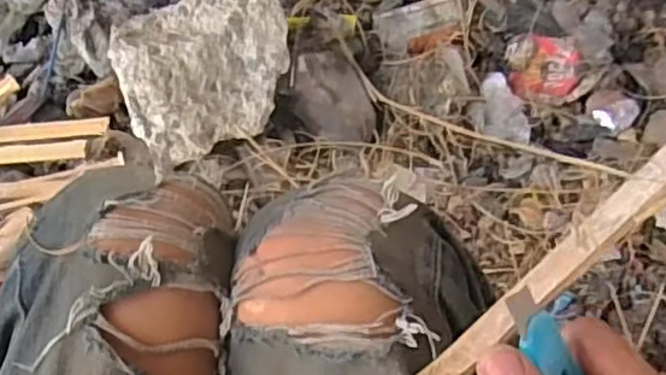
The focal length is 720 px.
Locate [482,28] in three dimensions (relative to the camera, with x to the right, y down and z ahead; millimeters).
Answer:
(196, -214, 1031)

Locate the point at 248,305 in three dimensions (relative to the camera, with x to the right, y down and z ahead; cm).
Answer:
(-4.1, 5.7, 34.5)

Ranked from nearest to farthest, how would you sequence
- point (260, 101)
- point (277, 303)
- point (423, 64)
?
point (277, 303) → point (260, 101) → point (423, 64)

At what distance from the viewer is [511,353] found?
0.904ft

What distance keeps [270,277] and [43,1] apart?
2.542ft

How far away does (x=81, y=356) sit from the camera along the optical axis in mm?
318

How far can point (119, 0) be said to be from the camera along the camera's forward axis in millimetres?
969

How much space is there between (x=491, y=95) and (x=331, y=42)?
0.225 meters

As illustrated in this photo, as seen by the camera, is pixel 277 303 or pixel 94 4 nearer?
pixel 277 303

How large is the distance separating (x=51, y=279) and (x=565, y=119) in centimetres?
81.5

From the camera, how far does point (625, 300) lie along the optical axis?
34.08 inches

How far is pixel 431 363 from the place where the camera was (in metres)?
0.321

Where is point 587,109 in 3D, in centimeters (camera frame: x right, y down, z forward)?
(32.9, -10.2, 102.3)

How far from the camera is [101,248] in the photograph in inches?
13.25

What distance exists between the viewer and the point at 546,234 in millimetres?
906

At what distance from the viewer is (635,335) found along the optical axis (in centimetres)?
82.9

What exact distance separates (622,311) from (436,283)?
564 mm

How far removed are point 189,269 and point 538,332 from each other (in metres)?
0.158

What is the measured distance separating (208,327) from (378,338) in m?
0.086

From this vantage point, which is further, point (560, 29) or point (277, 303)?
point (560, 29)

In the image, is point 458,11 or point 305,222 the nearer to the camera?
point 305,222

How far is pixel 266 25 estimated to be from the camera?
0.889 meters

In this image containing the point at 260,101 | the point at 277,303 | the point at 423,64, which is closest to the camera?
the point at 277,303
